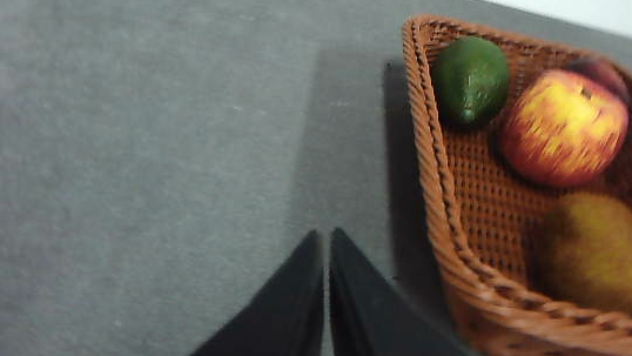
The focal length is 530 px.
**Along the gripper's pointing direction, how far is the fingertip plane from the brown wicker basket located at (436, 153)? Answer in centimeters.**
14.7 centimetres

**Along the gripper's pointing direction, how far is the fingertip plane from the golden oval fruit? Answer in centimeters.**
10.7 centimetres

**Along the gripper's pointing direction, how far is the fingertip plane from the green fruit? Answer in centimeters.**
24.5 centimetres

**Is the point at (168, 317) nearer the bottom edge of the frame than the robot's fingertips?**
yes

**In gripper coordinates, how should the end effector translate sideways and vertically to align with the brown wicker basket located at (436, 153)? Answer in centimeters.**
right 5.5 centimetres, down 4.3 centimetres

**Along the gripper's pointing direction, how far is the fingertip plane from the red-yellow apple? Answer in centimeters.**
19.1 centimetres

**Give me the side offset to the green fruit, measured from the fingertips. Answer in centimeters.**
right 9.7 centimetres

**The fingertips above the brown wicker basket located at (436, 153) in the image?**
no

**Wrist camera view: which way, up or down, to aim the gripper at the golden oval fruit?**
down

